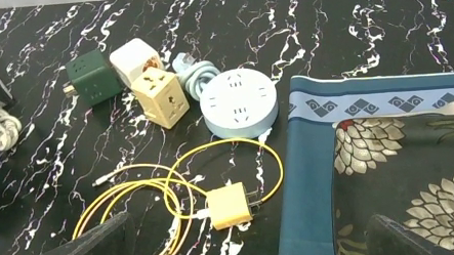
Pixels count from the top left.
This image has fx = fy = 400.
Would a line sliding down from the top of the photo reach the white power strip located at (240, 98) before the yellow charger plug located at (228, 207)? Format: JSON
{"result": "yes"}
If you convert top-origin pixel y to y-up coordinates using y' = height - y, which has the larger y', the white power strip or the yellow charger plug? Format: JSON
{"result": "the white power strip"}
